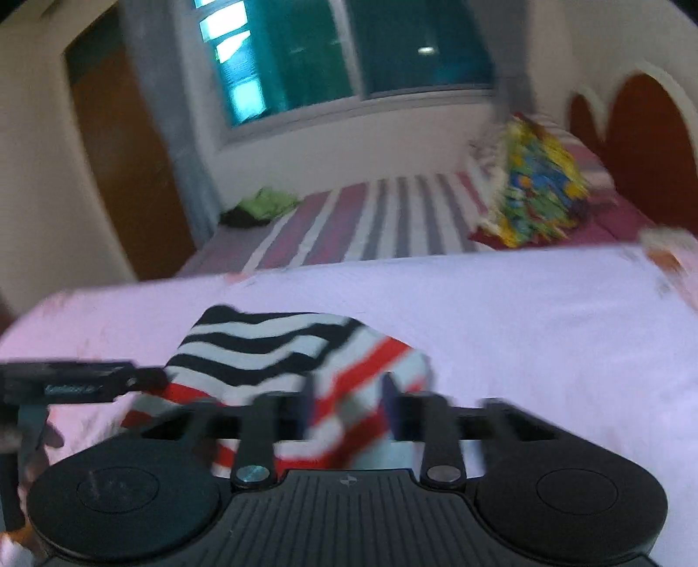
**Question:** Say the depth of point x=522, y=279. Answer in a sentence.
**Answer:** In this image, the depth of point x=522, y=279 is roughly 355 millimeters.

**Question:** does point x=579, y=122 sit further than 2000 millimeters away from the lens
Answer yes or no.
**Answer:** no

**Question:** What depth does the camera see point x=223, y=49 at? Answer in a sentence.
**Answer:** Point x=223, y=49 appears at a camera distance of 1402 millimeters.

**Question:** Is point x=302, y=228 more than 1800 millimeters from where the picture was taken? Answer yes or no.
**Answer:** no

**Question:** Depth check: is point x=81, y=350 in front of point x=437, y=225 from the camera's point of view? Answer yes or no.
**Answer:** yes

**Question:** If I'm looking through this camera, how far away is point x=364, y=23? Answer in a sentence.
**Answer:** From the lens, point x=364, y=23 is about 1275 millimeters away.

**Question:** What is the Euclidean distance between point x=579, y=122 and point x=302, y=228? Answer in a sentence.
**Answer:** The 3D distance between point x=579, y=122 and point x=302, y=228 comes to 1472 millimeters.

